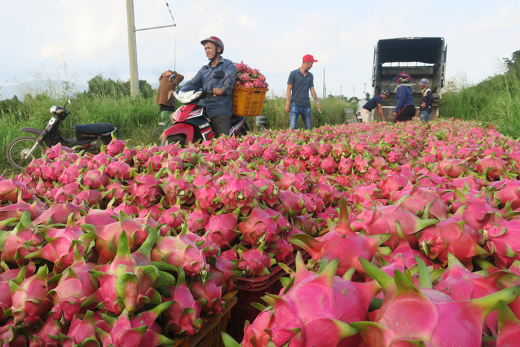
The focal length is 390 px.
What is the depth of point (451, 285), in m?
1.415
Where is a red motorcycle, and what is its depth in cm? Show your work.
Position in the image: (196, 117)
Edge pixels: (171, 119), (245, 117)
Size in the image = sqrt((245 - 171)^2 + (119 - 117)^2) = 74 px
True size: about 93.8 cm
Distance = focal length * true size / size in the image = 390 * 93.8 / 74 = 494.4 cm
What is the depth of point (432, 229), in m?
1.606
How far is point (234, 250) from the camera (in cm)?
196.4
